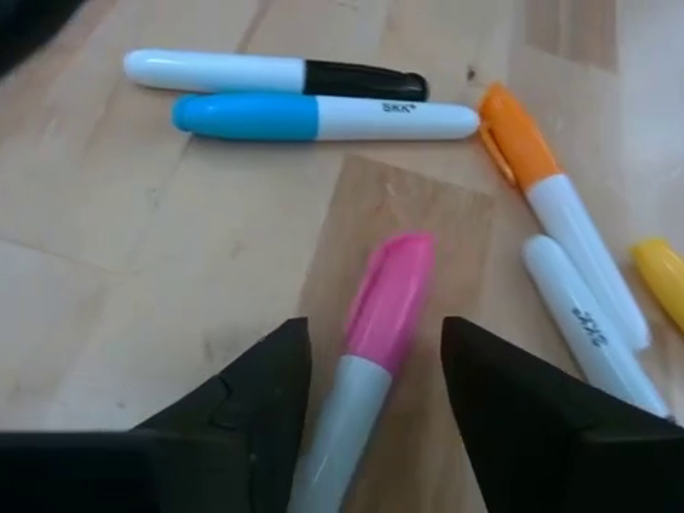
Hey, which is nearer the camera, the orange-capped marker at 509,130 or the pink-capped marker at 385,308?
Looks like the pink-capped marker.
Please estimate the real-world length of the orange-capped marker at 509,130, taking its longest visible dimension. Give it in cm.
8.2 centimeters end to end.
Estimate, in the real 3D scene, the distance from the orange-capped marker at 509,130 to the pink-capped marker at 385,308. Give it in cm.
They're about 7.0 centimeters apart.
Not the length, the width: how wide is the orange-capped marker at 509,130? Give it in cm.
I'd say 1.1 centimeters.
